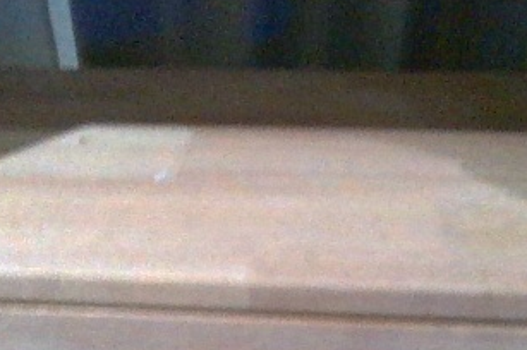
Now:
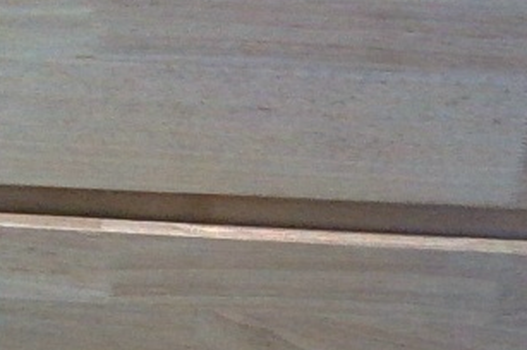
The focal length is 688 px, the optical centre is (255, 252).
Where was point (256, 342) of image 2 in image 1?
out of view
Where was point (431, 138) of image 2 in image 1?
out of view
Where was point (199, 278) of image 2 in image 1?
out of view
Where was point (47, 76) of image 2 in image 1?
out of view
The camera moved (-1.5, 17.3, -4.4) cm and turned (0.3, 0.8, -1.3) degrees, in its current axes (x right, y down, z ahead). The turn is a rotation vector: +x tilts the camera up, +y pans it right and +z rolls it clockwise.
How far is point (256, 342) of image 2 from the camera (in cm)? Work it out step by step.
In image 1: out of view, so can't triangulate
Estimated depth ≈ 47.2 cm
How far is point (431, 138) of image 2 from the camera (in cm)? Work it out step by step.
In image 1: out of view, so can't triangulate
Estimated depth ≈ 38.5 cm
